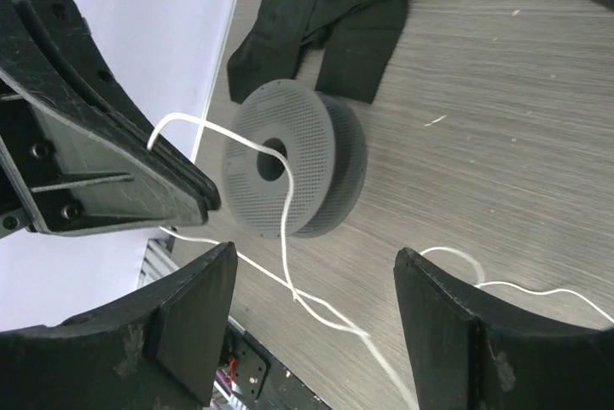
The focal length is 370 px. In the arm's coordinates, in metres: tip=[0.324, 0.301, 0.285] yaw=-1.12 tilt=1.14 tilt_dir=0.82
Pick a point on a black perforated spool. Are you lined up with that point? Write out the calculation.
Black perforated spool: at (294, 120)
Spot straight below the gripper: (490, 256)
Gap right in the picture ~ -0.190 m
Gap up in the picture ~ 0.162 m
Picture right, in the arm's axes = (cos(yaw), sin(yaw)) = (cos(-1.12), sin(-1.12)) = (0.436, -0.900)
Picture up, in the arm's axes = (-sin(yaw), cos(yaw)) = (0.900, 0.436)
Move = gap right * picture right + gap up * picture up = -0.190 * (0.436, -0.900) + 0.162 * (0.900, 0.436) = (0.063, 0.242) m
Target = tip + move = (0.324, 0.301) + (0.063, 0.242) = (0.387, 0.543) m
Length of the move = sqrt(0.063**2 + 0.242**2) = 0.250 m
Lined up (within 0.02 m)? 0.250 >= 0.02, so no
